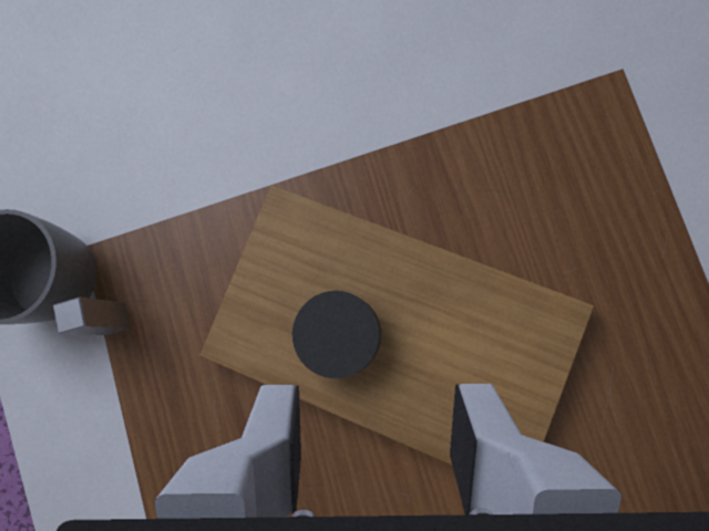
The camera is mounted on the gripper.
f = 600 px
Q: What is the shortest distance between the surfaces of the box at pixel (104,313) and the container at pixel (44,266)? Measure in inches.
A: 0.3 inches
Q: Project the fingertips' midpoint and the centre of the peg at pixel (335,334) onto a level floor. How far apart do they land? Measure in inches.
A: 1.7 inches
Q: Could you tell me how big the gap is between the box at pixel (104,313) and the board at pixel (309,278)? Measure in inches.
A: 2.2 inches
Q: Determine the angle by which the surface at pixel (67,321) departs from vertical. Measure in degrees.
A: 90°
